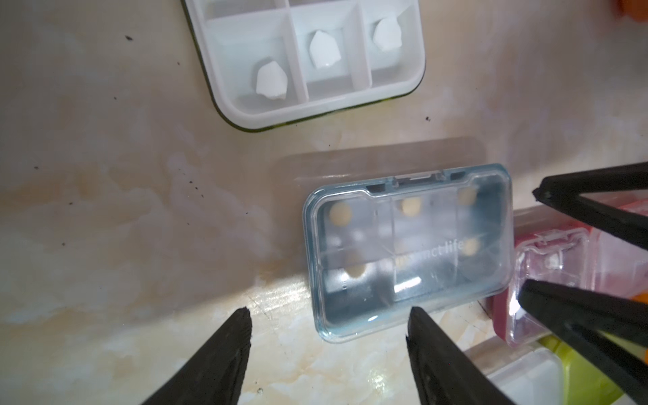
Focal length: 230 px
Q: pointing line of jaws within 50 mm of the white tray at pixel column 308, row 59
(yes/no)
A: No
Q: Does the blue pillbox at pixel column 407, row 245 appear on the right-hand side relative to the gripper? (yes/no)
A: Yes
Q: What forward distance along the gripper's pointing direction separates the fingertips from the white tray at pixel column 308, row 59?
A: 54 mm
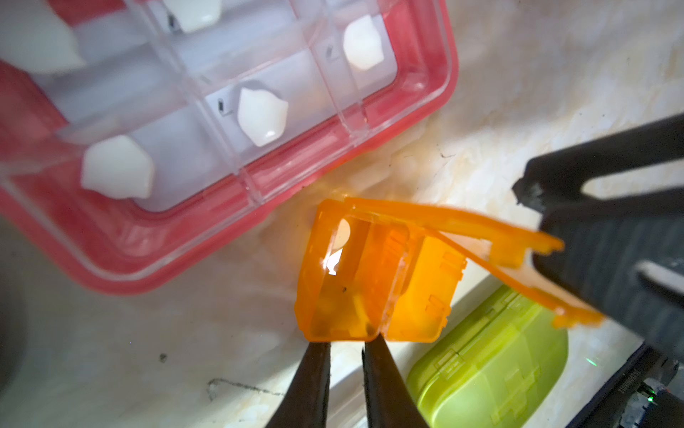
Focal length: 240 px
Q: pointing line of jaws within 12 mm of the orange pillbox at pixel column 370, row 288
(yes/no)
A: No
